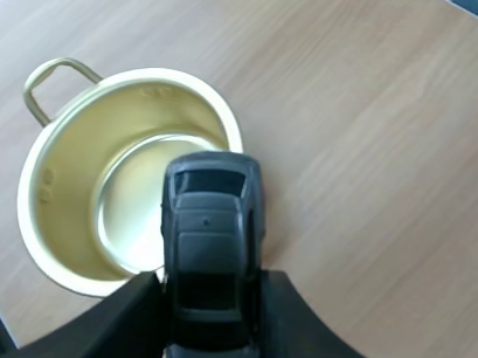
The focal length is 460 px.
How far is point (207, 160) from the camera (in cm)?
11.1
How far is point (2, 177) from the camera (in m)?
0.42
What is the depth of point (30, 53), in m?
0.48
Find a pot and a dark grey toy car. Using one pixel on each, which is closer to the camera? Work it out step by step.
Pot: at (62, 156), depth: about 35.1 cm
Dark grey toy car: at (212, 255), depth: about 10.4 cm
Depths: 10.4 < 35.1
Closer: dark grey toy car
